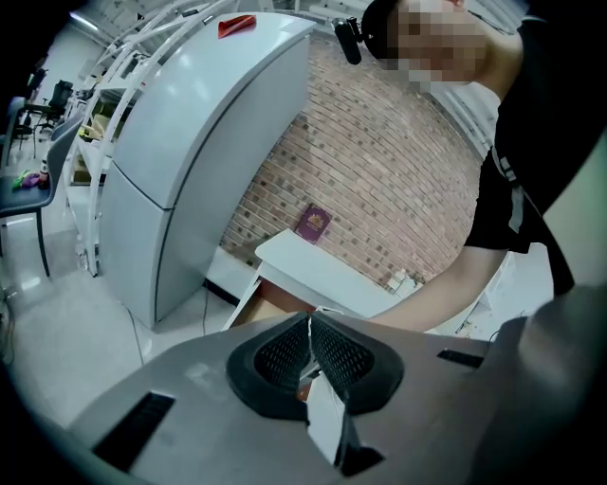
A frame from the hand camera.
Input: How much distance separates the camera from the brick wall at (379, 180) (mm)? Digits only.
Output: 871
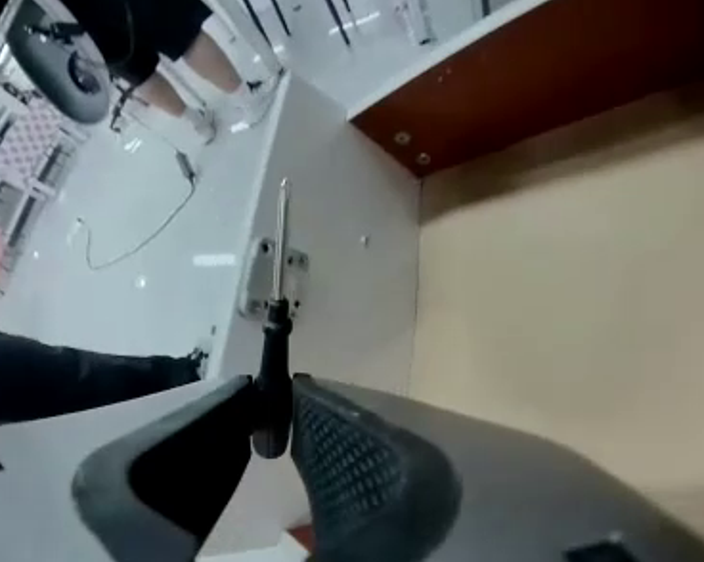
Input: How much distance separates the camera from the screwdriver at (270, 383) (mm)? Digits only.
Output: 106
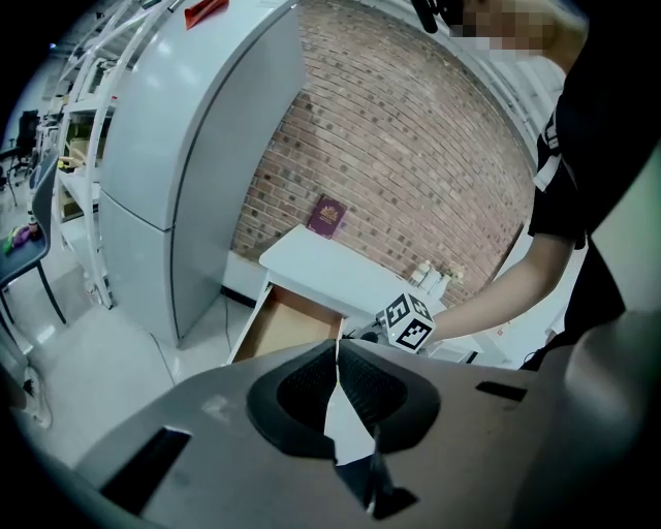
Input: How much distance separates the camera from the drawer at (284, 323) (mm)? Digits only.
Output: 540
